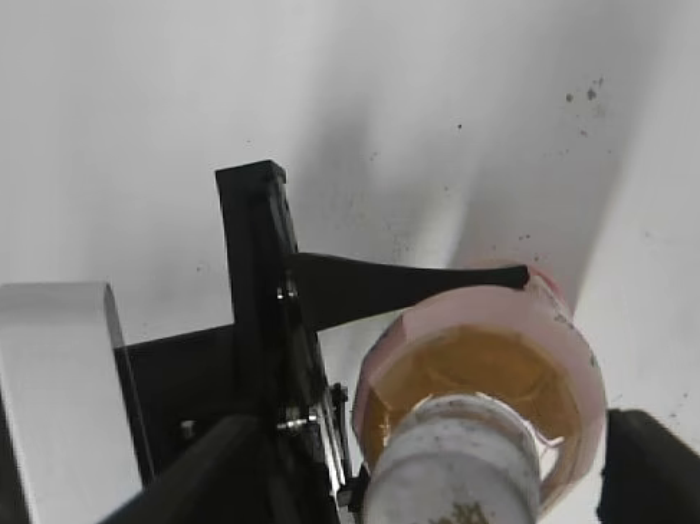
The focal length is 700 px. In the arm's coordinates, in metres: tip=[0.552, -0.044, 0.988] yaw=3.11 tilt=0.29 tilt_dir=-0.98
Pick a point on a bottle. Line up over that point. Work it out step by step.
Bottle: pixel (477, 415)
Spot straight below the gripper: (435, 465)
Offset right in the picture ≈ 0.007 m
Offset up in the picture ≈ 0.007 m
Picture right, in the arm's axes = (cos(yaw), sin(yaw)) = (cos(3.11), sin(3.11)) = (-1.000, 0.032)
Picture up, in the arm's axes = (-sin(yaw), cos(yaw)) = (-0.032, -1.000)
Move = offset right × picture right + offset up × picture up = 0.007 × (-1.000, 0.032) + 0.007 × (-0.032, -1.000) = (-0.007, -0.007) m
Target = tip + move = (0.552, -0.044) + (-0.007, -0.007) = (0.545, -0.051) m
Distance to move = √((-0.007)² + (-0.007)²) = 0.010 m
Already lined up (within 0.02 m)? 0.010 < 0.02, so yes
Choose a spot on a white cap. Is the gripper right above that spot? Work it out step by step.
White cap: pixel (449, 517)
Spot straight below the gripper: (435, 465)
Offset right in the picture ≈ 0.003 m
Offset up in the picture ≈ -0.007 m
Picture right, in the arm's axes = (cos(yaw), sin(yaw)) = (cos(3.11), sin(3.11)) = (-1.000, 0.032)
Picture up, in the arm's axes = (-sin(yaw), cos(yaw)) = (-0.032, -1.000)
Move = offset right × picture right + offset up × picture up = 0.003 × (-1.000, 0.032) + (-0.007) × (-0.032, -1.000) = (-0.003, 0.007) m
Target = tip + move = (0.552, -0.044) + (-0.003, 0.007) = (0.549, -0.037) m
Distance to move = √((-0.003)² + 0.007²) = 0.008 m
Lined up (within 0.02 m)? 0.008 < 0.02, so yes
